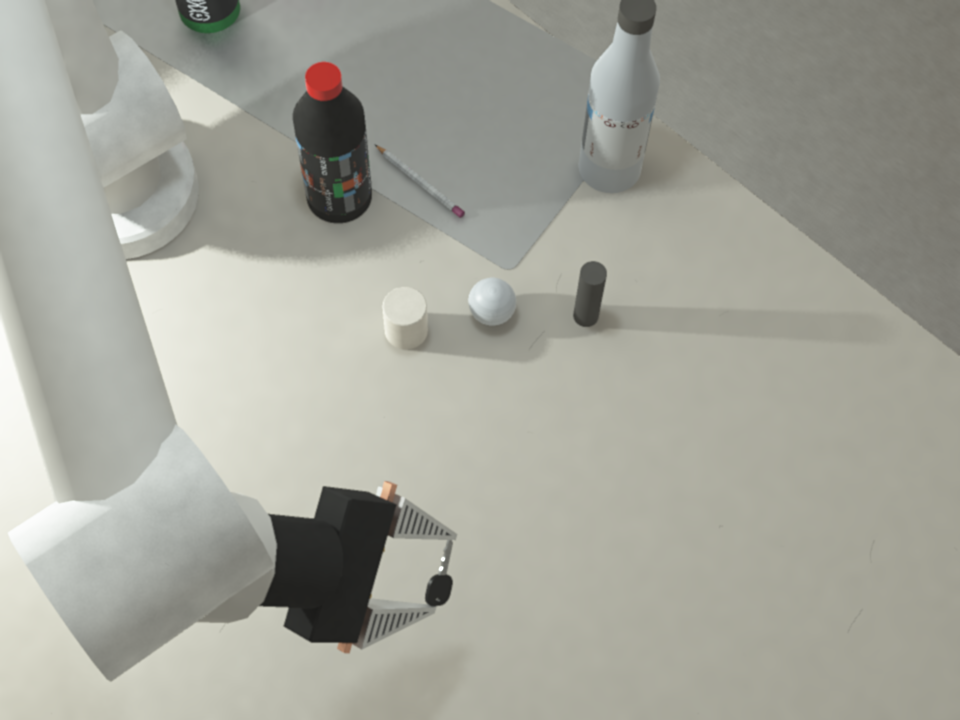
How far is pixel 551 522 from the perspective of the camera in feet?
3.93

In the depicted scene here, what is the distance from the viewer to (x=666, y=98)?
2.27 metres

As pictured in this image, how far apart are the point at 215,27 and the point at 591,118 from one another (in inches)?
16.07

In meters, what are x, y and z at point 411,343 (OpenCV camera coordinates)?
(-0.061, -0.015, 1.257)

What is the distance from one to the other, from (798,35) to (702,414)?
127.0cm

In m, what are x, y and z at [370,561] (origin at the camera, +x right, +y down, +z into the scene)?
(-0.076, 0.140, 0.983)

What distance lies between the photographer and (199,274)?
1297 millimetres

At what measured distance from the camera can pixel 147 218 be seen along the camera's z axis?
50.44 inches

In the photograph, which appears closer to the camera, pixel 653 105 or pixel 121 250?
pixel 121 250

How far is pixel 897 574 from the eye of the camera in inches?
46.57

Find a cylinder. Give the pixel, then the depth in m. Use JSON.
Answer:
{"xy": [405, 317], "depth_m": 1.227}

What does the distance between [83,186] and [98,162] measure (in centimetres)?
32.7

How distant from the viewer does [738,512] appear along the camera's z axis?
3.952 ft

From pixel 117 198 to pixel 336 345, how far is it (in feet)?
0.77

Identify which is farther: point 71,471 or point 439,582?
point 439,582

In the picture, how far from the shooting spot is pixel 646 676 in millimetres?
1142

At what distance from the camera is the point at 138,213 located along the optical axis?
128.3 cm

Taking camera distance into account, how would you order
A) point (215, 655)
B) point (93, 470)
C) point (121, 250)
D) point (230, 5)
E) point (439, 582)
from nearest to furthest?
point (93, 470)
point (121, 250)
point (439, 582)
point (215, 655)
point (230, 5)
